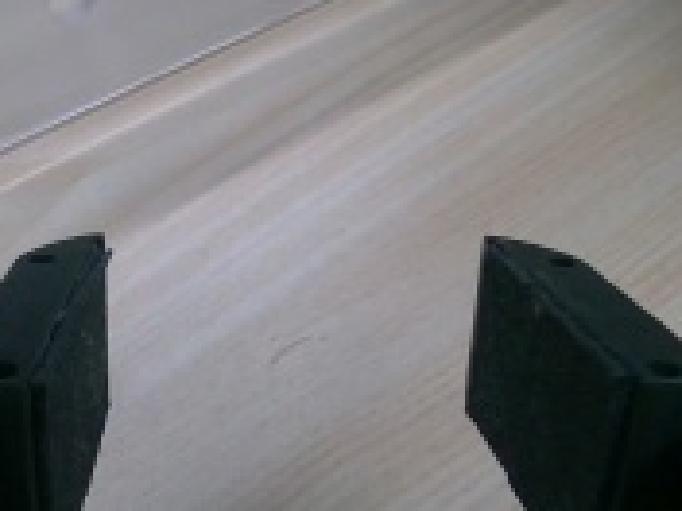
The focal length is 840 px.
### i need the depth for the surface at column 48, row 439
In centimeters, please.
Depth: 6.9 cm.

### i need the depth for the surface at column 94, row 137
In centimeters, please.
Depth: 17.7 cm.

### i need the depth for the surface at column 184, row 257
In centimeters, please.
Depth: 16.4 cm.

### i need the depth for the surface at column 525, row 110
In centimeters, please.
Depth: 20.2 cm.

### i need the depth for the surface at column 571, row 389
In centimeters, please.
Depth: 7.1 cm.

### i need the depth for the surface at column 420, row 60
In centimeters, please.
Depth: 20.6 cm.

